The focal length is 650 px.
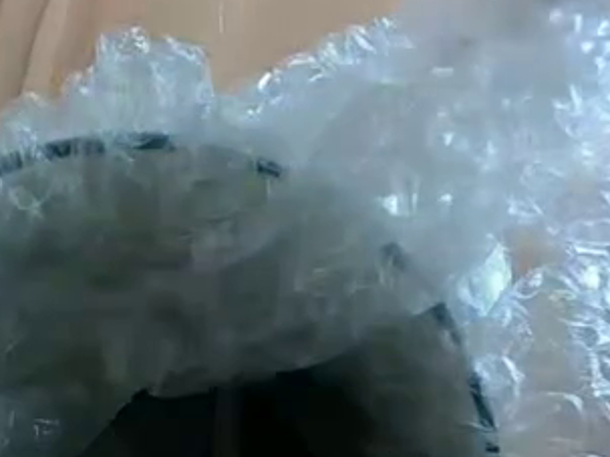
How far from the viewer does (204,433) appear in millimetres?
73

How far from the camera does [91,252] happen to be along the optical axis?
0.293ft

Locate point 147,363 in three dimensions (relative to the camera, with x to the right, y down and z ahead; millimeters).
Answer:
(-22, 19, 89)

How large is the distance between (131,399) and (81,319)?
0.72 inches

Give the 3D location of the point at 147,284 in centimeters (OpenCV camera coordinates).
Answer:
(-2.2, 0.8, 9.0)

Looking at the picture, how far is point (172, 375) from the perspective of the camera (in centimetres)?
8.3

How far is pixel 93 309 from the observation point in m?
0.09

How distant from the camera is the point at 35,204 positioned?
0.09 m

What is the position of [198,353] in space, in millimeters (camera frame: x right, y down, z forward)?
(-15, 18, 90)

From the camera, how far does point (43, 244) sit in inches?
3.47

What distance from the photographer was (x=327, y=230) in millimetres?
94

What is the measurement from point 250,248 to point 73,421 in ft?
0.12

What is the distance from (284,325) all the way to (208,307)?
0.01 metres

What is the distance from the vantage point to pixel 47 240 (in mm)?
88

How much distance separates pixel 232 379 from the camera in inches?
3.58
